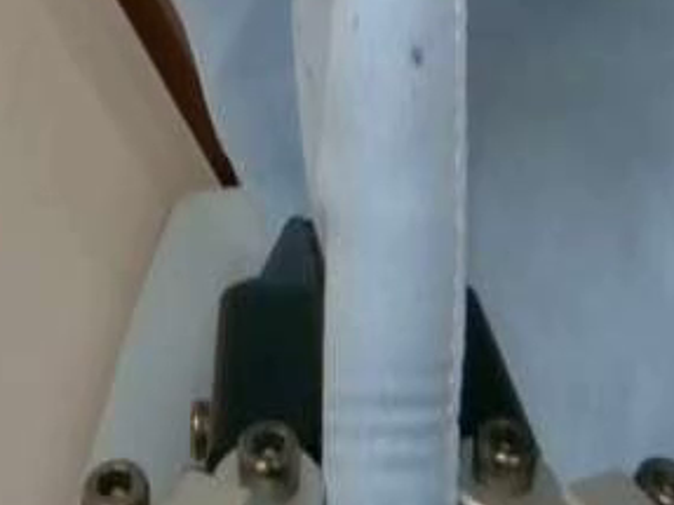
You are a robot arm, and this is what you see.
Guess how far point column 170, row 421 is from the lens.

65.8 cm

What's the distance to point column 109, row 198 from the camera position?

80.2 cm

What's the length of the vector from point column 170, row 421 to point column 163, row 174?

30.1 cm

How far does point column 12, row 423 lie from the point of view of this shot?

60.5 cm

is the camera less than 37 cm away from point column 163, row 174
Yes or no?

no

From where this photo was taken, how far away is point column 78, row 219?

74.3 cm

